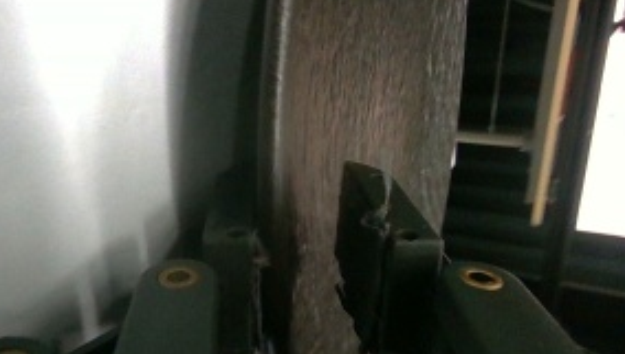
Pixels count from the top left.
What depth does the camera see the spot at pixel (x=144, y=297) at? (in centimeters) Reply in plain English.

About 6.4 cm from the camera.

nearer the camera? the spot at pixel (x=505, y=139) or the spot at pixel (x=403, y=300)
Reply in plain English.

The closer one is the spot at pixel (x=403, y=300).

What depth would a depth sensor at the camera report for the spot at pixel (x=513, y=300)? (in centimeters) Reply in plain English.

That's 6.9 cm.

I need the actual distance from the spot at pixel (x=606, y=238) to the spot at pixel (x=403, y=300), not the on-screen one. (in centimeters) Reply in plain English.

About 204.2 cm, straight-line.

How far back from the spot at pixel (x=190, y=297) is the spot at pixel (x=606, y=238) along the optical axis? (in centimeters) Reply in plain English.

Just about 177.3 cm.

